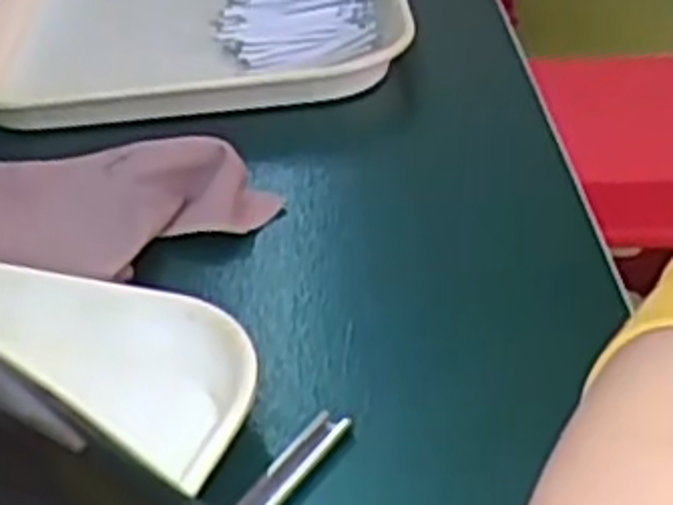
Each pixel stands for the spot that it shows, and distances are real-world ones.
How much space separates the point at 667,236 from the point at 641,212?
4.9cm

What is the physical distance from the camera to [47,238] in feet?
1.51

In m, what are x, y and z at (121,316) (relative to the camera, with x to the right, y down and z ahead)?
(-0.073, 0.022, 0.399)

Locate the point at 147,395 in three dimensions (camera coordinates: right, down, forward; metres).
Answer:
(-0.064, 0.048, 0.395)

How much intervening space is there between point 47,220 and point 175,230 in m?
0.05

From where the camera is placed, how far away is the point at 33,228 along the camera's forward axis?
462mm

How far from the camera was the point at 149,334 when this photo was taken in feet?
1.29

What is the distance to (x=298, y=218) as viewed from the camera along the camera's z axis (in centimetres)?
46.6

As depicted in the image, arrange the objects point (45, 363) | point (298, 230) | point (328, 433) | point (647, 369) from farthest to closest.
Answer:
point (298, 230) → point (45, 363) → point (328, 433) → point (647, 369)

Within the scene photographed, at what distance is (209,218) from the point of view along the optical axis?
1.509ft

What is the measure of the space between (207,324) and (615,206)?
0.79m

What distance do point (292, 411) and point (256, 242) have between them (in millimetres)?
102

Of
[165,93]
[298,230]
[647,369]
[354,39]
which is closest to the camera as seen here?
[647,369]

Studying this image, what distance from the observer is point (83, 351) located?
41.0 cm

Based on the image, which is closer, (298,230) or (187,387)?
(187,387)

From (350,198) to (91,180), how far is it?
0.11 m

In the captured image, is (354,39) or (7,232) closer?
(7,232)

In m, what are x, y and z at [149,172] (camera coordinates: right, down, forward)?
(-0.073, -0.031, 0.455)

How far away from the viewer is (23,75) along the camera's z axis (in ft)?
1.95

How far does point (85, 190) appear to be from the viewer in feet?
1.51

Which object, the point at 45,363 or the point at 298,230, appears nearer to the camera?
the point at 45,363

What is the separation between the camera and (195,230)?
0.46 meters
